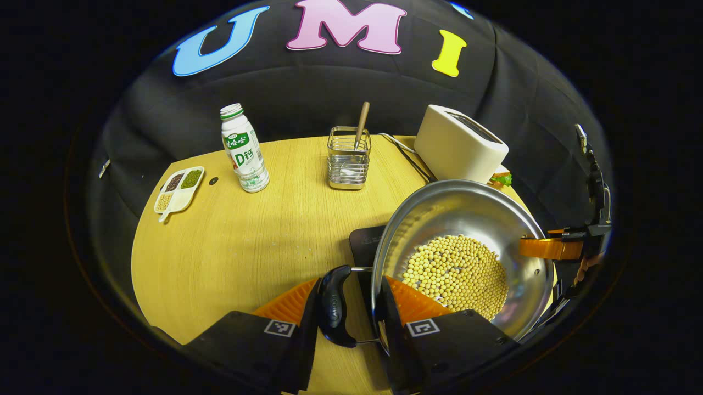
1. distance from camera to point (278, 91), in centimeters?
Roughly 39.7 cm.
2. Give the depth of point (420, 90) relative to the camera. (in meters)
Estimated at 0.487 m.
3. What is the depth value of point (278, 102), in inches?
Estimated at 16.8 in.
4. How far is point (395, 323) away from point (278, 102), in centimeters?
Roughly 59.9 cm.
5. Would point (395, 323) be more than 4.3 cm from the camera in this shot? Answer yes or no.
Yes.
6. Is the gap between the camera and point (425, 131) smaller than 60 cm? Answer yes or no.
Yes.
